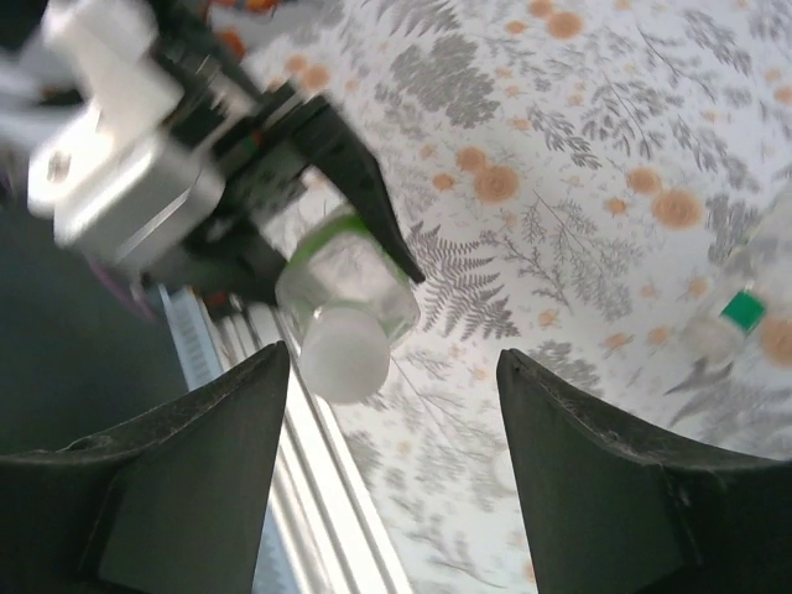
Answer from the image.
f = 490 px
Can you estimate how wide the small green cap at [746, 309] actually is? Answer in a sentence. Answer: The real-world width of the small green cap at [746, 309] is close to 1.0 inches.
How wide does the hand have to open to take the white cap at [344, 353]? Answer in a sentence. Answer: The real width of the white cap at [344, 353] is roughly 1.3 inches.
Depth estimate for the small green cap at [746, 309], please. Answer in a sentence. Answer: The camera sees the small green cap at [746, 309] at a depth of 14.8 inches.
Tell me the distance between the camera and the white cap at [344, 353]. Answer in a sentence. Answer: Judging by eye, the white cap at [344, 353] is 6.8 inches from the camera.
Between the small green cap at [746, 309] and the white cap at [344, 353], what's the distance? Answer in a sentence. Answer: A straight line from the small green cap at [746, 309] to the white cap at [344, 353] would be 14.0 inches long.
